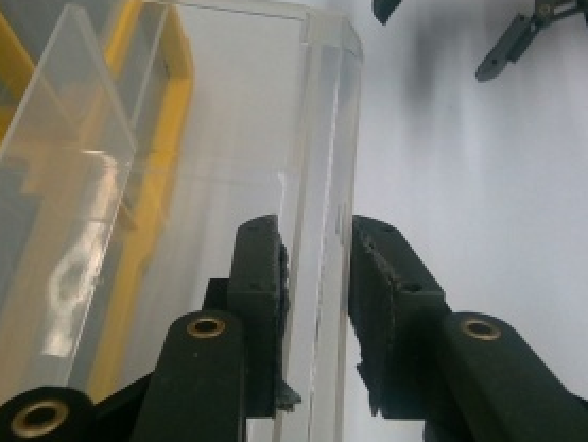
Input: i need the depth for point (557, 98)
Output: 0.369 m
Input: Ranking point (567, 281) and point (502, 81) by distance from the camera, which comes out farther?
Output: point (502, 81)
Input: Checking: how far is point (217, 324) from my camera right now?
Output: 0.072 m
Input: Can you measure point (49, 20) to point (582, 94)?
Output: 0.386 m
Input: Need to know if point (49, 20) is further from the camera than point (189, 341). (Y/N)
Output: Y
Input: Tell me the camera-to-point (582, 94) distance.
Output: 0.372 m
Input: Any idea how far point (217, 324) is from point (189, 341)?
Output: 0.006 m
